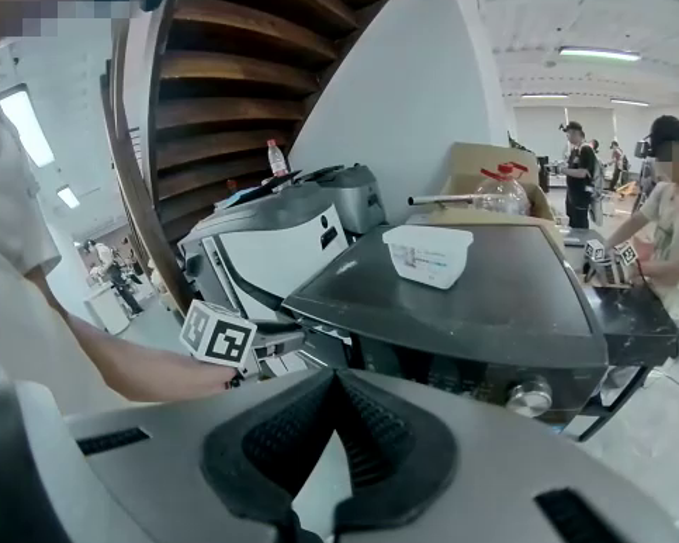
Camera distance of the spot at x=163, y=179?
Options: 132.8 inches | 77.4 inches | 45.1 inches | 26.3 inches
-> 45.1 inches
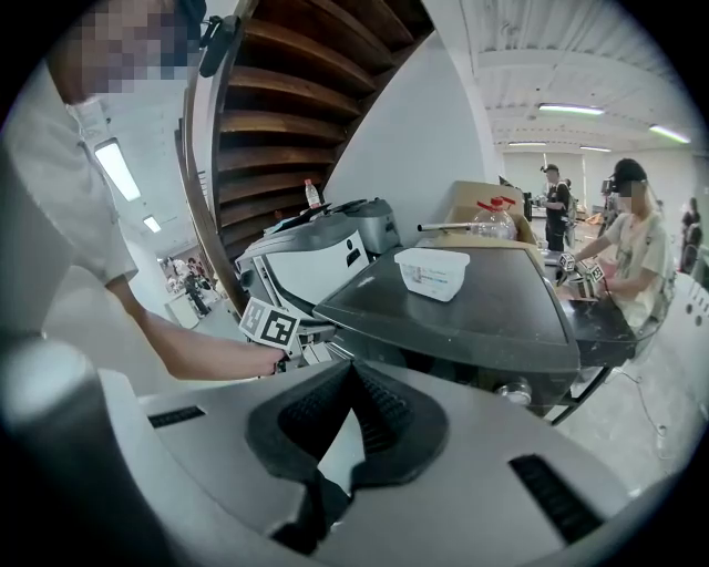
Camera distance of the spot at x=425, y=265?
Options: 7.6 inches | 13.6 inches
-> 13.6 inches
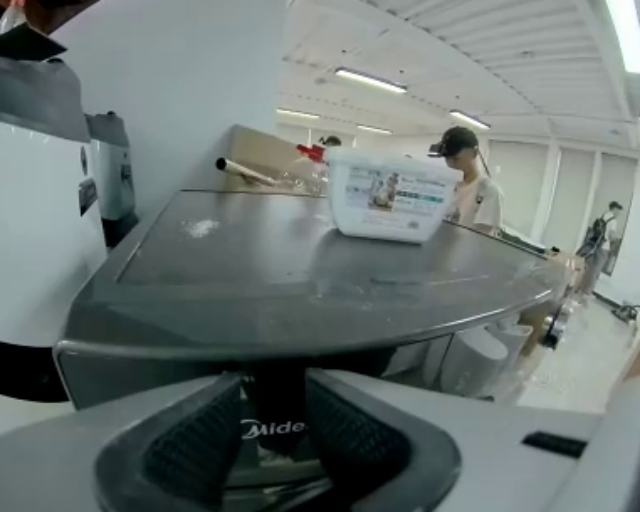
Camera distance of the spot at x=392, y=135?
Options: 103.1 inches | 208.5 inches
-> 208.5 inches
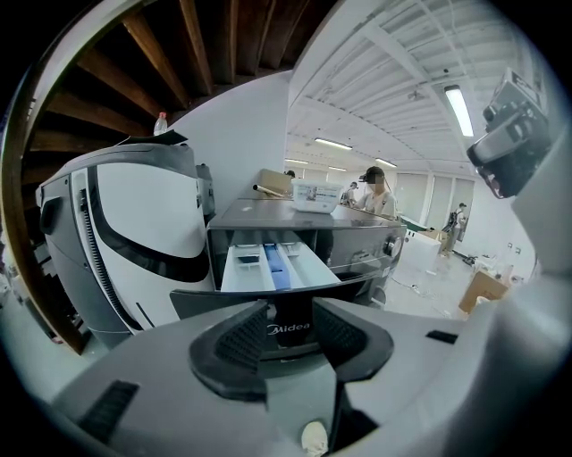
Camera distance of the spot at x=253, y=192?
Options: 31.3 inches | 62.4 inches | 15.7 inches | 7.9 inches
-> 62.4 inches
